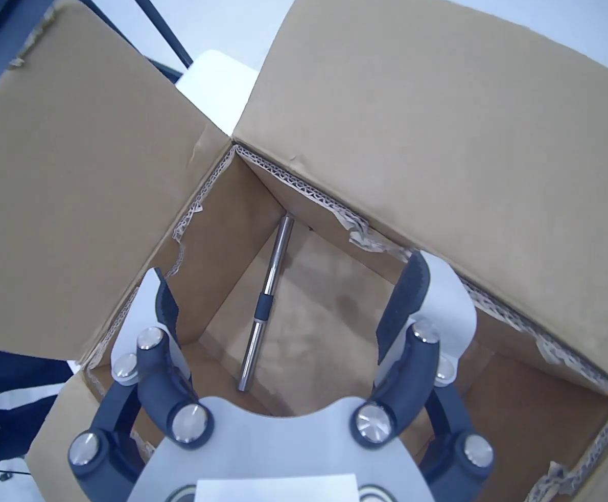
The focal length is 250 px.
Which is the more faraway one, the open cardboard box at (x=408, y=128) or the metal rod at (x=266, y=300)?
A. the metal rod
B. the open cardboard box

A

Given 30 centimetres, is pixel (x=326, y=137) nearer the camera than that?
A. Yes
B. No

A

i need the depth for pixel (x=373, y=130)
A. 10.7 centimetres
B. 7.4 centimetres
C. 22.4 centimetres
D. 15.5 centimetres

D

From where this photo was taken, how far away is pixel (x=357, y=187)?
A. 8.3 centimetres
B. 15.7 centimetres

B

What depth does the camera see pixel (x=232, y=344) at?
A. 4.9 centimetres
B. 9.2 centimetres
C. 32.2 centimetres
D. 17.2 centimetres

C

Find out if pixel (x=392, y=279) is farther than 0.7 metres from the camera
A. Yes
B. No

B

